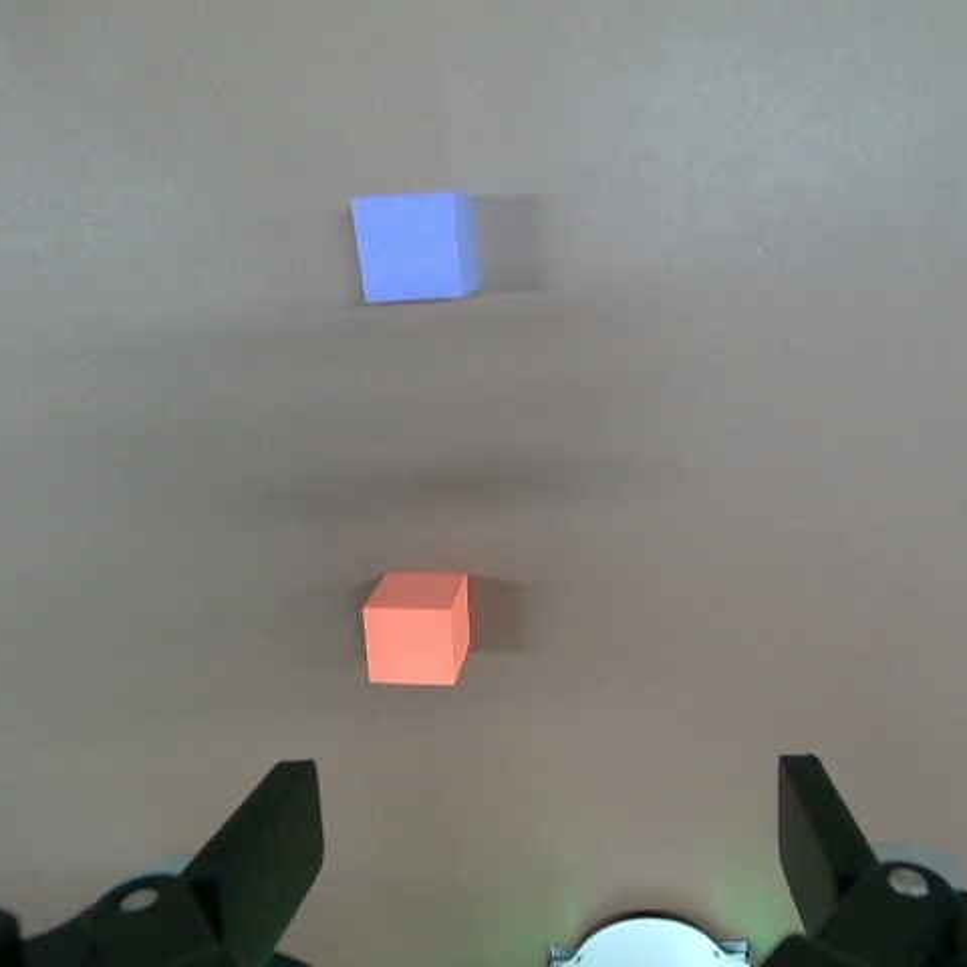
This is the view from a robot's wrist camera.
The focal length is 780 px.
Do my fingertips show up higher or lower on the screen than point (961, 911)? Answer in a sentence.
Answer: In the image, the fingertips appear higher than point (961, 911).
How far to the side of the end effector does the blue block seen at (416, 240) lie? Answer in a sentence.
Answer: To be in line with the blue block seen at (416, 240), the fingertips should slide 9.3 cm to the left.
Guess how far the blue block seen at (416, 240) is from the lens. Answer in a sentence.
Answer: The depth of the blue block seen at (416, 240) is 44.9 cm.
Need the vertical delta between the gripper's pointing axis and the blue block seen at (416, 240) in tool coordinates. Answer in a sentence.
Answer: On the wrist cam picture, the blue block seen at (416, 240) is away from where the fingers aim, vertically, by 16.8 cm up.
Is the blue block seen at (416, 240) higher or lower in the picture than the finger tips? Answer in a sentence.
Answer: The blue block seen at (416, 240) is higher in the picture.
